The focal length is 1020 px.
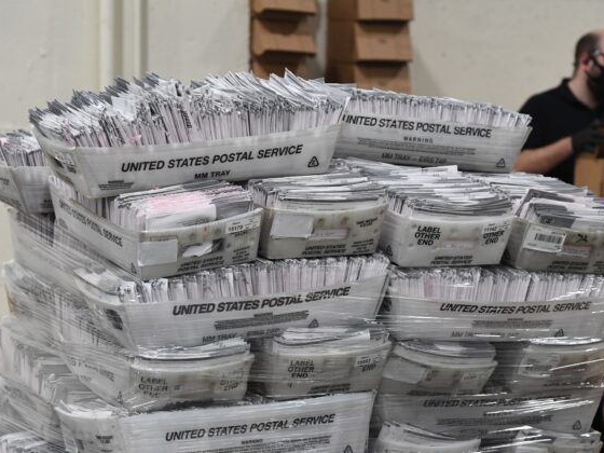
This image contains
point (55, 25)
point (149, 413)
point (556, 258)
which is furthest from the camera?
point (55, 25)

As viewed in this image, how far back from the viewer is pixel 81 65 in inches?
189

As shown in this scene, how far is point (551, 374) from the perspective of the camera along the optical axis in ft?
7.75

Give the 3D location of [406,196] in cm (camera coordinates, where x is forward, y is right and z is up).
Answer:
(222, 23, 6)

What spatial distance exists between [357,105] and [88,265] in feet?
2.52

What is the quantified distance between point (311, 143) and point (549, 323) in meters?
0.70

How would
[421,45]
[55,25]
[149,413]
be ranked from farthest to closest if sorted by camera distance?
1. [421,45]
2. [55,25]
3. [149,413]

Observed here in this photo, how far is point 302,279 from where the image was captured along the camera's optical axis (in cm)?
210

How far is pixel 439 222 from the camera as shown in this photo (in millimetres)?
2202

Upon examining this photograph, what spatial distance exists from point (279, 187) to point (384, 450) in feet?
2.09

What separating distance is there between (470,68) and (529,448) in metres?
3.80

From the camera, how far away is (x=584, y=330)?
7.86ft

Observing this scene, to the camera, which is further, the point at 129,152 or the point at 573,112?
the point at 573,112

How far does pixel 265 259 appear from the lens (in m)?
2.12

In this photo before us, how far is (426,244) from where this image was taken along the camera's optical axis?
221cm

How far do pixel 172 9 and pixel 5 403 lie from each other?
278cm

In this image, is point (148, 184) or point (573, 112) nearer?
point (148, 184)

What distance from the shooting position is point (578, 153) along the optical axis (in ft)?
15.5

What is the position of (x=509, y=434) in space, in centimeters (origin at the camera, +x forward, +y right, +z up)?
(238, 49, -49)

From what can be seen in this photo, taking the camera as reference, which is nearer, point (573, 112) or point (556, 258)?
point (556, 258)

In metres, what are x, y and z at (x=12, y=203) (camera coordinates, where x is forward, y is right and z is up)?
(2.46, -0.70, 0.06)

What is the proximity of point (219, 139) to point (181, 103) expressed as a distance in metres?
0.11

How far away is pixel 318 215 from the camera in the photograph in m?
2.10
